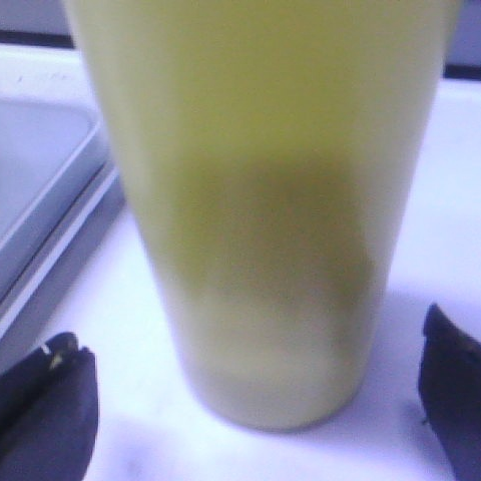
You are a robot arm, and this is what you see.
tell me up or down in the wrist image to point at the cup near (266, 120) up
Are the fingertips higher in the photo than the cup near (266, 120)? no
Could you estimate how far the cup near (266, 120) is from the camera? 0.068m
